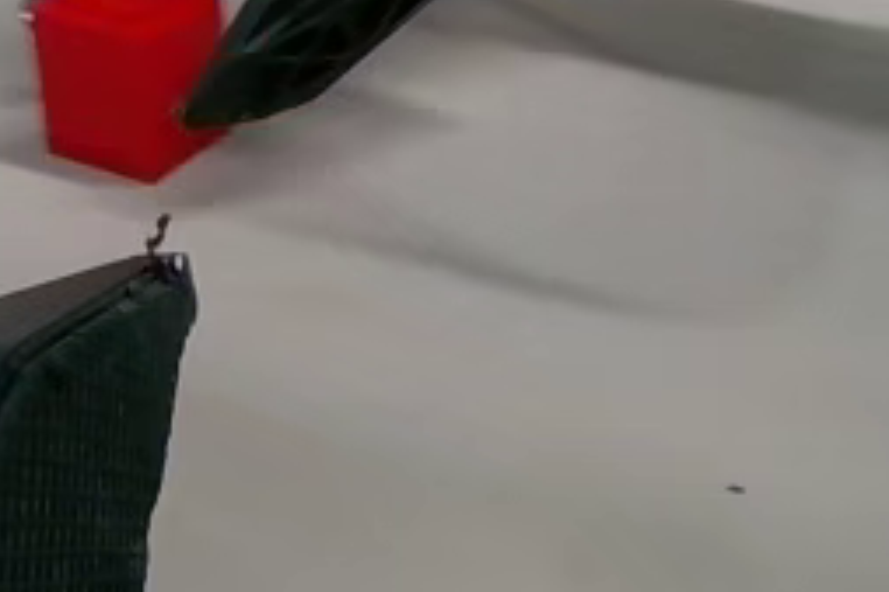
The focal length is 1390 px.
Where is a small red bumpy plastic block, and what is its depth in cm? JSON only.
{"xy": [124, 29], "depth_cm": 30.4}
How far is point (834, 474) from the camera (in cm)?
25.0
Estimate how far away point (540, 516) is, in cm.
23.5
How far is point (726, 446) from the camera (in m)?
0.254
